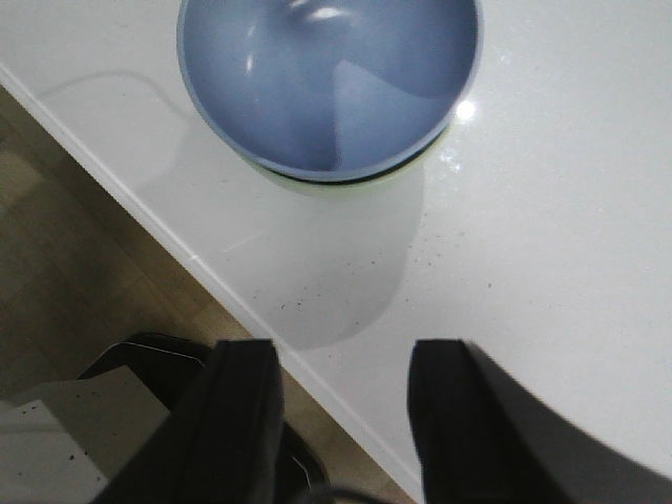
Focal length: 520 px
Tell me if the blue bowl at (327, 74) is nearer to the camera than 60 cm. Yes
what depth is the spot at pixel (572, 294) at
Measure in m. 0.290 m
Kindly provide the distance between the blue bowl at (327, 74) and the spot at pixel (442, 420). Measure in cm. 25.9 cm
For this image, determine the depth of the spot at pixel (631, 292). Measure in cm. 29.0 cm
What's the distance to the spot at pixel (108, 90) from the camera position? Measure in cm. 34.1 cm
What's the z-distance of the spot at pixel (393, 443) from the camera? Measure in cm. 27.2 cm
